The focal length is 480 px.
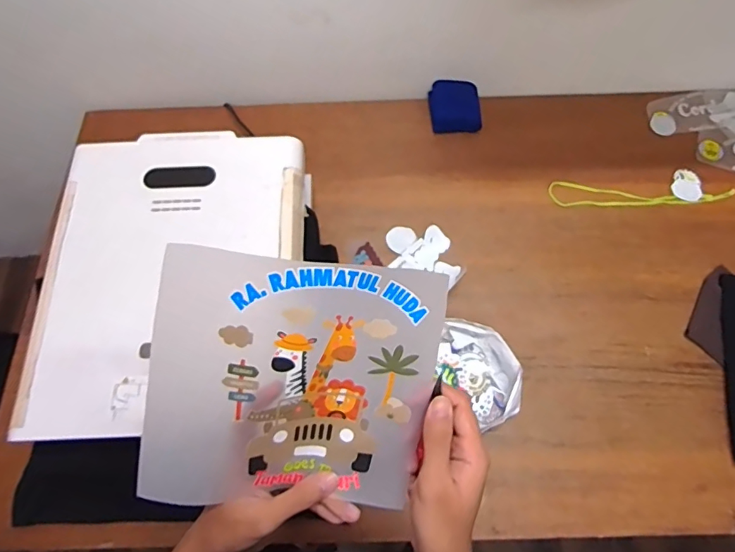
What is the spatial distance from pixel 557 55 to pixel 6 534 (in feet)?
4.40

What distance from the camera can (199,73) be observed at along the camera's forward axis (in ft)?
3.58

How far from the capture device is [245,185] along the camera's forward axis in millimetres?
816

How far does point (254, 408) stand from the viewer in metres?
0.34

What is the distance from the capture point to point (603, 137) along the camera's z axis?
1.07m

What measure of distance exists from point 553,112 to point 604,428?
691 millimetres

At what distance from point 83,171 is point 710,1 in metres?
1.24

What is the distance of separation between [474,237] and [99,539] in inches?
32.76

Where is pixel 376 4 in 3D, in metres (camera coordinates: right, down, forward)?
(0.017, -0.555, 0.992)

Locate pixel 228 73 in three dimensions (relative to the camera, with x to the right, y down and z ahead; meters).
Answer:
(-0.316, -0.457, 1.096)

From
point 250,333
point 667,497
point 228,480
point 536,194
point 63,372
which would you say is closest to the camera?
point 250,333

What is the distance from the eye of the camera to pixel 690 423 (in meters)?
0.83

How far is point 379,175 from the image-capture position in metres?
1.05

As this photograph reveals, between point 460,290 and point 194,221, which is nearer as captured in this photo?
point 194,221

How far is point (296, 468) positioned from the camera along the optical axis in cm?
38.3

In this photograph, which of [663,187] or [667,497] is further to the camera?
[663,187]

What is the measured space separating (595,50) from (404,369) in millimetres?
984

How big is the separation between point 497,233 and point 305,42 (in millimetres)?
580

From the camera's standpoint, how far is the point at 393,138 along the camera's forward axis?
1084mm

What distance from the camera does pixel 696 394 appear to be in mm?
846

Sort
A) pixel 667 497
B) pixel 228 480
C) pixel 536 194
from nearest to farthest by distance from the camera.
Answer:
pixel 228 480, pixel 667 497, pixel 536 194

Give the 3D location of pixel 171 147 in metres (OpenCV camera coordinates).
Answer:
(-0.348, -0.228, 0.858)

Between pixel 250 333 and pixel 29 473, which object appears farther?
pixel 29 473
